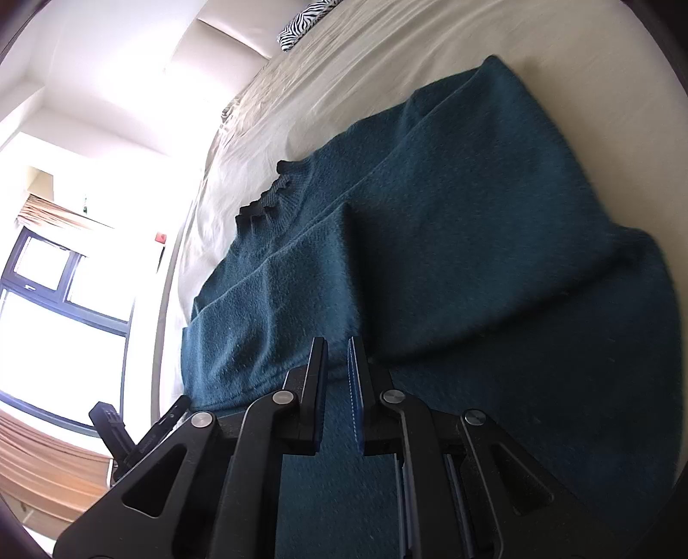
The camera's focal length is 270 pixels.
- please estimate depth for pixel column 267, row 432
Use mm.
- 61 millimetres, roughly.
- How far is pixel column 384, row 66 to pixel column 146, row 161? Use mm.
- I get 2510 millimetres.
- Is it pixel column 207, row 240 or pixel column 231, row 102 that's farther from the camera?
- Looks like pixel column 231, row 102.
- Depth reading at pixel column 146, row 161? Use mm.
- Around 1786 millimetres.
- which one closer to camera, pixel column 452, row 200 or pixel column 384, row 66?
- The closer one is pixel column 452, row 200.
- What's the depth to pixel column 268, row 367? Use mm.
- 200 millimetres, roughly.
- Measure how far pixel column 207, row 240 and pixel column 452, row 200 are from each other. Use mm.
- 509 millimetres or so.
